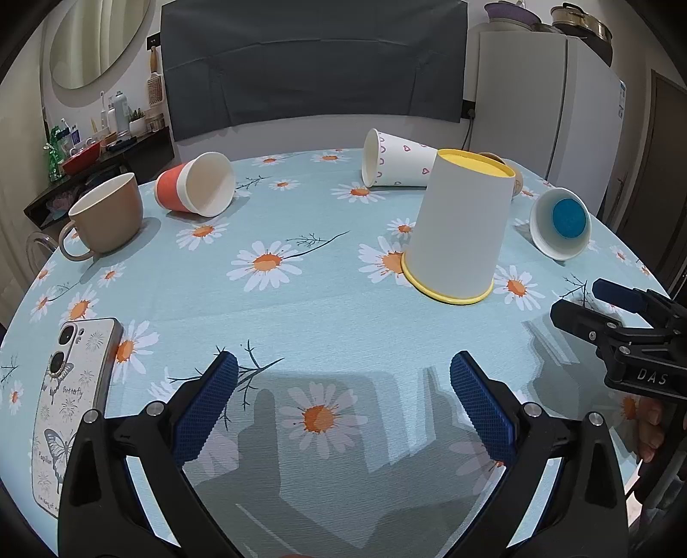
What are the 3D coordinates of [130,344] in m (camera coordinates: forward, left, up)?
(0.139, 0.151, -0.046)

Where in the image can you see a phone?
(71, 398)

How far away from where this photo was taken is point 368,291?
182 mm

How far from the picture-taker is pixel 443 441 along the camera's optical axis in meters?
0.105

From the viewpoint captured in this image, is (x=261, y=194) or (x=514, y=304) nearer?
(x=514, y=304)

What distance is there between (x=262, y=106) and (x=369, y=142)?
0.706 meters

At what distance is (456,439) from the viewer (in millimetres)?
105

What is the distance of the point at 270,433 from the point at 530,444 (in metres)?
0.110

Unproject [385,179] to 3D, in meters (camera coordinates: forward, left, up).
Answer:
(0.289, -0.050, 0.117)

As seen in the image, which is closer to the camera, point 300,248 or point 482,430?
point 482,430

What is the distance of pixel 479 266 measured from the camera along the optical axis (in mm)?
158

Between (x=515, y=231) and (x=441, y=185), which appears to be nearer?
(x=441, y=185)

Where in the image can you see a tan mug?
(104,218)

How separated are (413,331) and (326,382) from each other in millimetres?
62

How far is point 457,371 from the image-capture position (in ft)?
0.337

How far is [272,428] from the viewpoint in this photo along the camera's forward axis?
0.365 ft

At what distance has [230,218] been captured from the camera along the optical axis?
260mm

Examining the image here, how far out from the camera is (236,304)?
0.171 metres

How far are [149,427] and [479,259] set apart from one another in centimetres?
18.5
